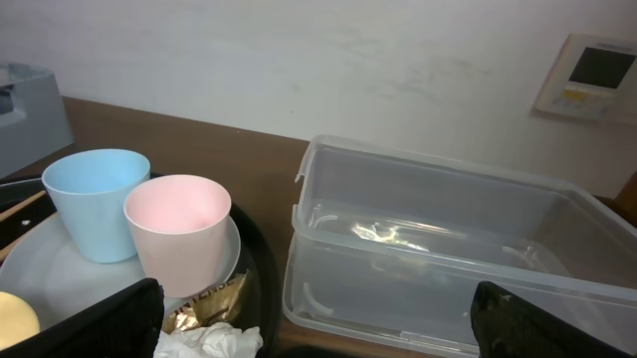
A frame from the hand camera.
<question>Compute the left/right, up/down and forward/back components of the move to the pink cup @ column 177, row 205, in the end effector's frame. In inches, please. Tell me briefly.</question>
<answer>It's 4.8 inches left, 2.6 inches down and 6.8 inches forward.</answer>
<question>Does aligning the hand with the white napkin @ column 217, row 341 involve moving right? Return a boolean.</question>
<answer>false</answer>
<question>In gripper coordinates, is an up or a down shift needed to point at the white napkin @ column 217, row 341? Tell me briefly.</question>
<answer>Move down.</answer>
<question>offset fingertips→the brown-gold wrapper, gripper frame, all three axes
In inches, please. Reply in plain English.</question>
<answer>3.1 inches left, 4.8 inches down and 4.4 inches forward from the fingertips.</answer>
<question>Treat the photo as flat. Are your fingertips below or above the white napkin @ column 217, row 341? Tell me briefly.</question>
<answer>The fingertips appear above the white napkin @ column 217, row 341 in the photo.</answer>
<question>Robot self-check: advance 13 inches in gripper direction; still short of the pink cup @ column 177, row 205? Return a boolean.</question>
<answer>false</answer>
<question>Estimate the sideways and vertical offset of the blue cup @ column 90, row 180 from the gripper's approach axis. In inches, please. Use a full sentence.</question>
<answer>It's 8.2 inches left and 2.1 inches down in the gripper's frame.</answer>
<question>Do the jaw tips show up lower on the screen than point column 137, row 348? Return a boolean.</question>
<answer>False.</answer>
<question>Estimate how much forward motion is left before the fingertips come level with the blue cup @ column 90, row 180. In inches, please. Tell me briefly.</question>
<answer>Roughly 7.6 inches ahead of the tips.</answer>
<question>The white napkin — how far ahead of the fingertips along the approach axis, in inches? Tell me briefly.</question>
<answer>I'd say 2.7 inches.</answer>
